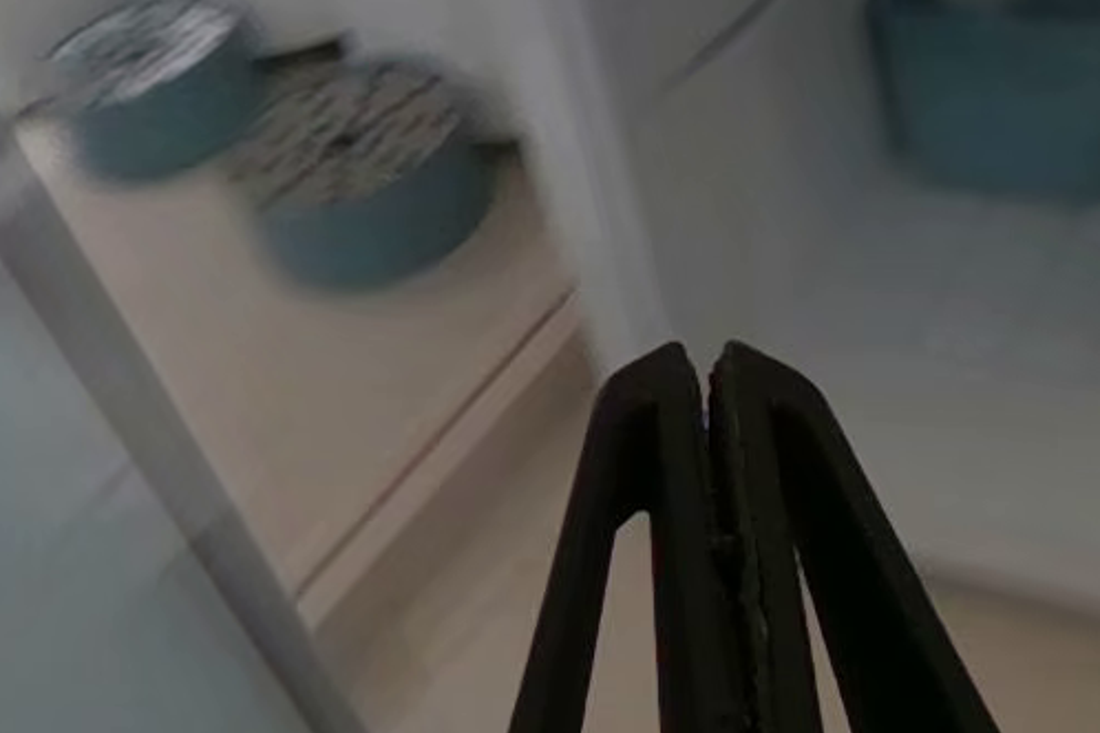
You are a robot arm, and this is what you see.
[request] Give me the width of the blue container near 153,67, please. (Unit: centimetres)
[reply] 10.9 centimetres
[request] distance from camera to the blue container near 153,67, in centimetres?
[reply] 76.9 centimetres
